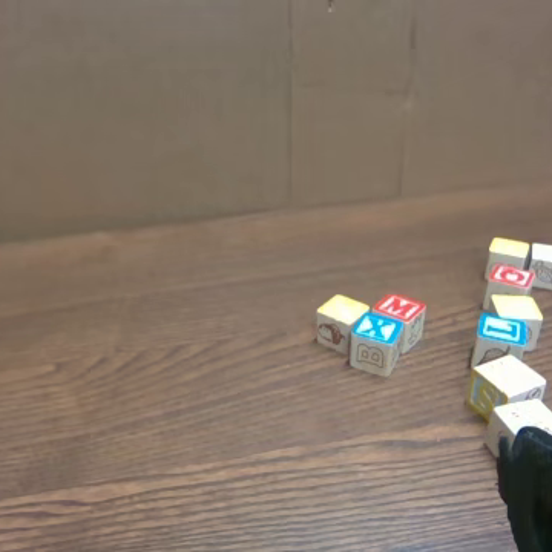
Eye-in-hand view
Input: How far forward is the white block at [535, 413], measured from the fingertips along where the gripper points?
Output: Around 5.8 inches
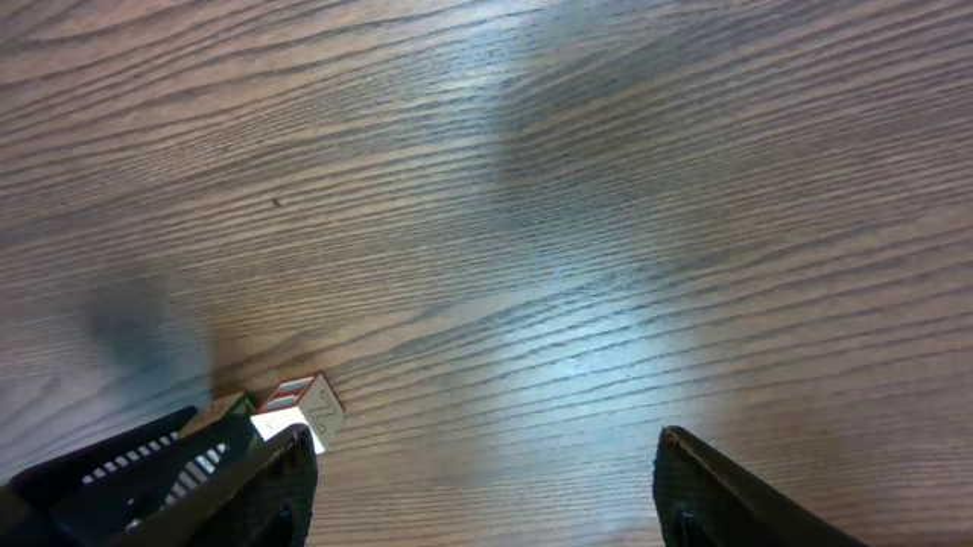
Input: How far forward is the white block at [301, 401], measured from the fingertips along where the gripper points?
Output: Around 4.9 inches
